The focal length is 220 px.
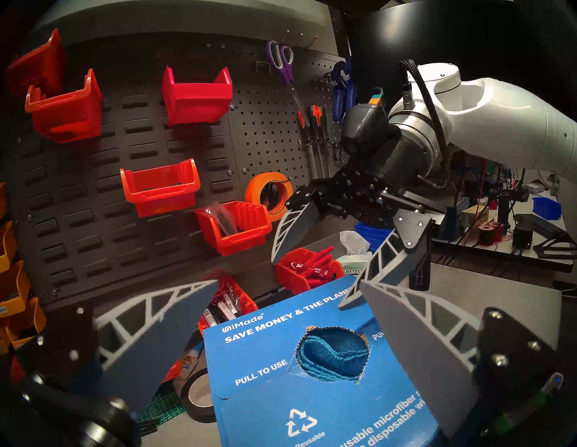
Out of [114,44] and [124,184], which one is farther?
[114,44]

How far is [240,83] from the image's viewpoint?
498 millimetres

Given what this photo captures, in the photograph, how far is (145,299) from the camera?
0.07 meters

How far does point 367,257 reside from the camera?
26.62 inches

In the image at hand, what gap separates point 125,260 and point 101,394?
0.46 meters

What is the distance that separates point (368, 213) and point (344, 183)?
3.7 centimetres

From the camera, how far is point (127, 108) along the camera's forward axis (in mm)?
375

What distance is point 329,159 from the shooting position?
66.6 cm

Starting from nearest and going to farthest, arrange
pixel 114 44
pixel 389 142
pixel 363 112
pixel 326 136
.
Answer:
pixel 363 112
pixel 389 142
pixel 114 44
pixel 326 136

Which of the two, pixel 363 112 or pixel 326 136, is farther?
pixel 326 136

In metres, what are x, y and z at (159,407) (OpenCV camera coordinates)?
(-0.239, 0.344, 0.334)

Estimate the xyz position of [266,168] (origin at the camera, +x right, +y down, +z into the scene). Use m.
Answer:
(-0.054, -0.143, 0.563)

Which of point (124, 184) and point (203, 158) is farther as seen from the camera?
point (203, 158)

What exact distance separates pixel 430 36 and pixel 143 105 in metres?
0.64

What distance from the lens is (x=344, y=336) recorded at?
176mm

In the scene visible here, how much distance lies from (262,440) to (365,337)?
10.5 cm

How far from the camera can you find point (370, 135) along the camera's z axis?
0.568ft

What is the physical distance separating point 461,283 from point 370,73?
0.62 meters

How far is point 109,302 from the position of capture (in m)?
0.39

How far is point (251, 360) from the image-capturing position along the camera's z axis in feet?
0.53

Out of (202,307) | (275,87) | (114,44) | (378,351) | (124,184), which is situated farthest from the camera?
(275,87)

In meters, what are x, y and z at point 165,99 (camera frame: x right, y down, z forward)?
(-0.237, -0.240, 0.384)

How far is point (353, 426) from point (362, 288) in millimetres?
78
